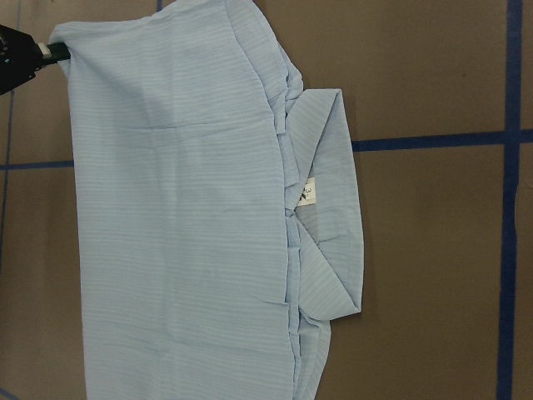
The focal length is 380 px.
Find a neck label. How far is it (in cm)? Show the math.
Position in the image: (306, 194)
Opposite edges: (306, 182), (306, 205)
Span in the image = 205 − 182 = 23 px
Actual span ≈ 2.2 cm
Depth = focal length × actual span / span in the image = 380 × 2.2 / 23 = 36.3 cm
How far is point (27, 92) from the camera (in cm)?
67.6
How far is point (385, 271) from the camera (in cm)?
32.7
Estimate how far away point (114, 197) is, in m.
0.51
